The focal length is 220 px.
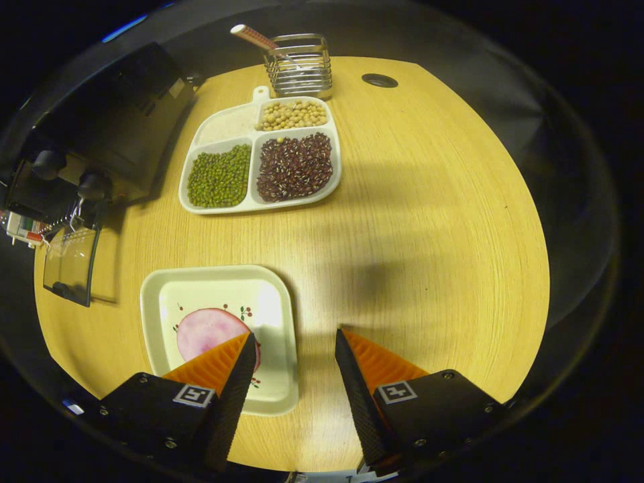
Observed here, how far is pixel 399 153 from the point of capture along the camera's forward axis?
0.187 m

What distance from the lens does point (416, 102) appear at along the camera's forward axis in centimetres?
20.9

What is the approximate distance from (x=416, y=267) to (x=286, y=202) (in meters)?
0.118

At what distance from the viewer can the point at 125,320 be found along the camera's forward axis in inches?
6.18

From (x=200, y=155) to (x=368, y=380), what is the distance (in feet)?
0.849

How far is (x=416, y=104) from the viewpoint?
208mm

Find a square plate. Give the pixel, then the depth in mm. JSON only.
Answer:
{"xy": [276, 315], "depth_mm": 153}

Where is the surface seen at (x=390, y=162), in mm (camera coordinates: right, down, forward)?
(67, -84, 185)

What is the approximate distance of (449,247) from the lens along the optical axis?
0.162 metres

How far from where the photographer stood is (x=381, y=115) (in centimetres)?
20.3

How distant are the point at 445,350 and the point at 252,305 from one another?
0.566ft

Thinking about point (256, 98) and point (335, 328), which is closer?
point (335, 328)

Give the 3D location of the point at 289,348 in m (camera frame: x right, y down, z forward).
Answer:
(-0.022, 0.092, 0.143)

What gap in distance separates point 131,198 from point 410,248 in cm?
29.2

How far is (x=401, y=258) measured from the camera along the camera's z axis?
163 millimetres

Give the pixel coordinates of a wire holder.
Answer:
(300, 67)

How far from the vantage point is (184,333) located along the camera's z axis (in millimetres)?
143

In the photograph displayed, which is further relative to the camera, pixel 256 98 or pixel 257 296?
pixel 256 98

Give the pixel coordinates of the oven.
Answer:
(116, 127)
